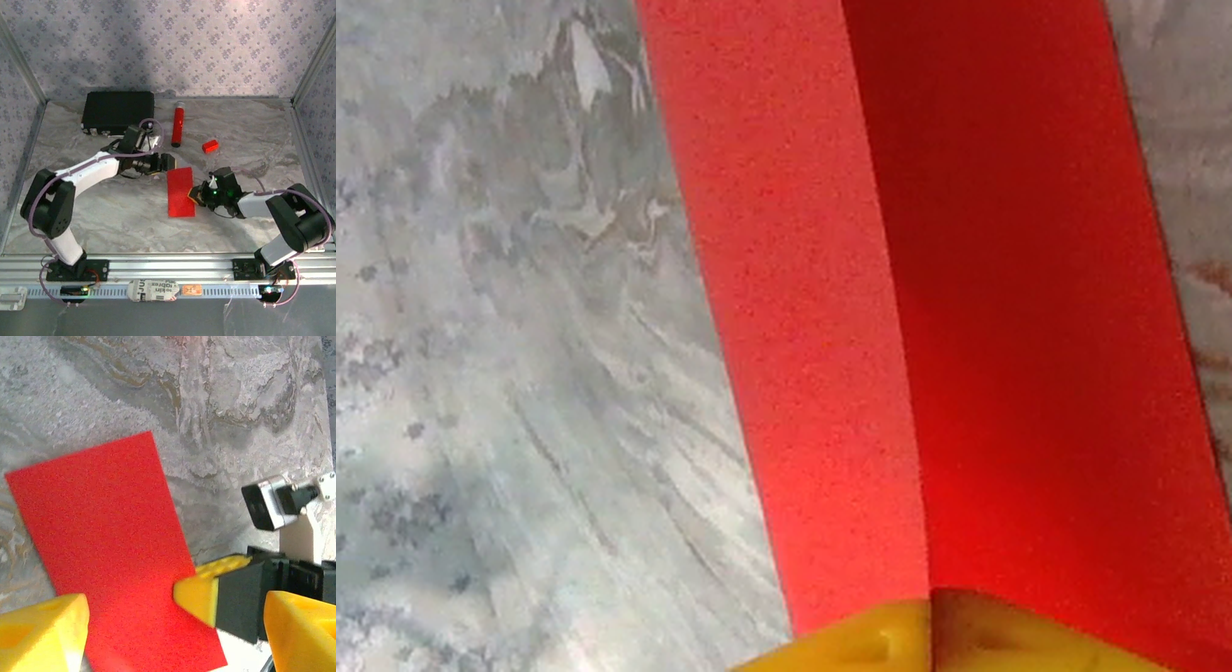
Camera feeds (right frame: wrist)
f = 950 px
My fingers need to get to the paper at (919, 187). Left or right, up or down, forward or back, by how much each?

1 millimeter to the left, 43 millimeters up, 13 millimeters forward.

